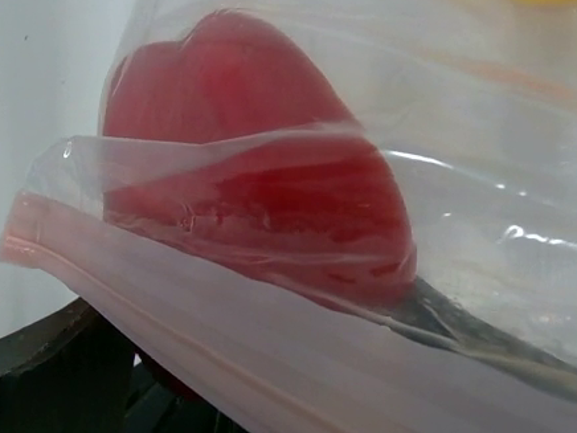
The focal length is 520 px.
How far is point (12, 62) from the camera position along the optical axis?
46.9cm

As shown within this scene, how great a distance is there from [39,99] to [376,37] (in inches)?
12.10

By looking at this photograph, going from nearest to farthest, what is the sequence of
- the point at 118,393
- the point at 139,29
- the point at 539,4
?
the point at 118,393, the point at 539,4, the point at 139,29

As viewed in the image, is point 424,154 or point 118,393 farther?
point 424,154

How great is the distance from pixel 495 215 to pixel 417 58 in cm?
10.6

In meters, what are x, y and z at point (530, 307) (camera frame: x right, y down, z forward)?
(0.137, 0.052, 0.296)

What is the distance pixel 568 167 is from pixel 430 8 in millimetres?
124

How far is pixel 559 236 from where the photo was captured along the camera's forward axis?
28.8cm

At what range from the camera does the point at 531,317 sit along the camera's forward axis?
0.296 metres

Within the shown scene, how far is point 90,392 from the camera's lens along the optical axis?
104mm

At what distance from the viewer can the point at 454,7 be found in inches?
12.15

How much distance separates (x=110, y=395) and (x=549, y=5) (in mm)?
294

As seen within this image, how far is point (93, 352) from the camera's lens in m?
0.104

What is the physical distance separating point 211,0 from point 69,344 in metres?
0.328

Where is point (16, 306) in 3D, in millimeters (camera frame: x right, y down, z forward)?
(-259, 86, 487)

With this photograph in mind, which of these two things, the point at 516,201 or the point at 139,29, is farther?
the point at 139,29

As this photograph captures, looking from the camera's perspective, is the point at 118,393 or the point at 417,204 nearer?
the point at 118,393

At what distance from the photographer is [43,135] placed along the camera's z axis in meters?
0.458

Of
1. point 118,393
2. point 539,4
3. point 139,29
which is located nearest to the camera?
point 118,393

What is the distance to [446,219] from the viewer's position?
31.1 cm

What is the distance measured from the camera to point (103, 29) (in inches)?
16.52

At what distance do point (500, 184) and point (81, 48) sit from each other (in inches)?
13.72

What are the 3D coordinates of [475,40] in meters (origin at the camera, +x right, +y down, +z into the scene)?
(0.110, -0.104, 0.304)
